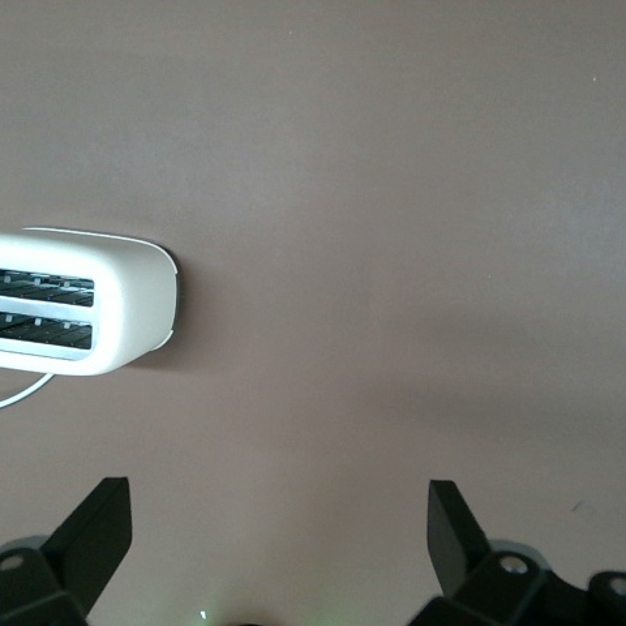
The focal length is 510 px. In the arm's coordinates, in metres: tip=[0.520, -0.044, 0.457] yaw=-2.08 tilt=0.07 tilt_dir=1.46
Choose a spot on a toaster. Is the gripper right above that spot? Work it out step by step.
Toaster: at (46, 303)
Spot straight below the gripper: (326, 326)
Error right in the image ≈ -0.266 m
Error up in the image ≈ 0.044 m
Image right, in the arm's axes = (cos(yaw), sin(yaw)) = (cos(-2.08), sin(-2.08)) = (-0.487, -0.873)
Image up, in the arm's axes = (-sin(yaw), cos(yaw)) = (0.873, -0.487)
Move = error right × image right + error up × image up = -0.266 × (-0.487, -0.873) + 0.044 × (0.873, -0.487) = (0.168, 0.211) m
Goal = tip + move = (0.520, -0.044) + (0.168, 0.211) = (0.688, 0.167) m
Distance to move = √(0.168² + 0.211²) = 0.270 m
Lined up (within 0.02 m)? 0.270 ≥ 0.02, so no
